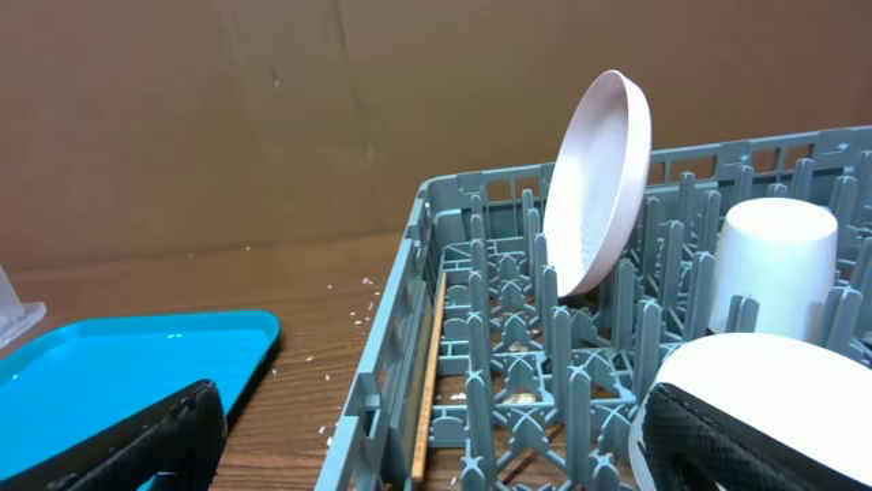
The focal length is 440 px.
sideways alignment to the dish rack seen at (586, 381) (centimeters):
right by 8
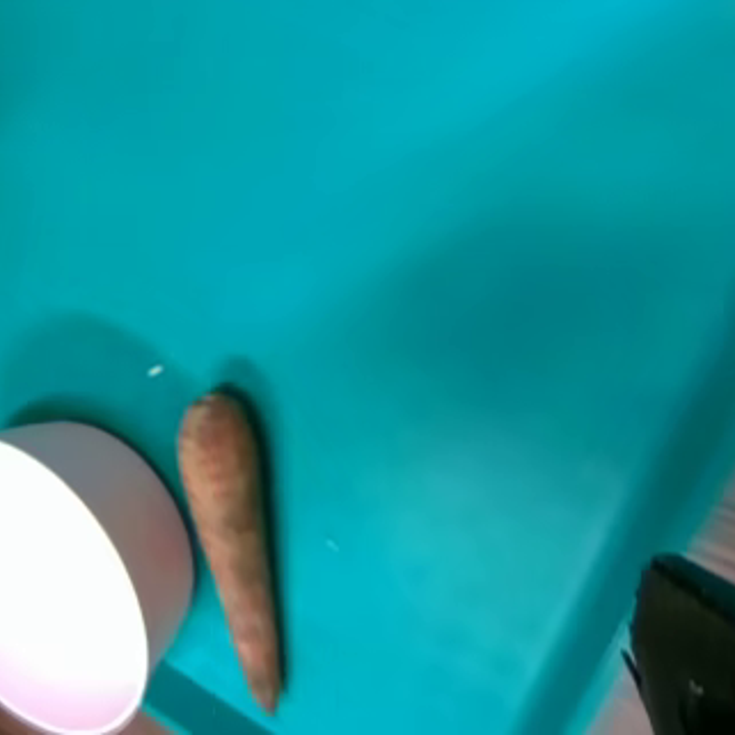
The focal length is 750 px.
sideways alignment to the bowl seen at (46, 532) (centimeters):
left by 10
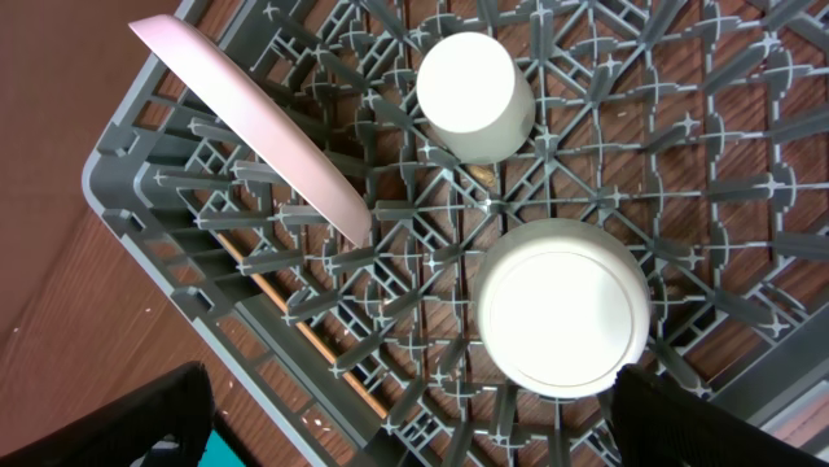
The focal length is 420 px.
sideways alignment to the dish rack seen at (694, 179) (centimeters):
right by 21
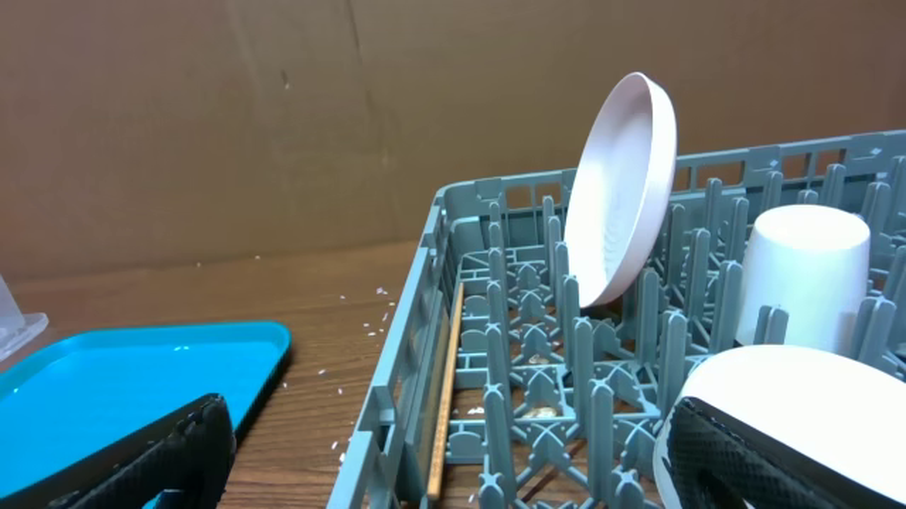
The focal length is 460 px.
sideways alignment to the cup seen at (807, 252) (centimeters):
right by 21
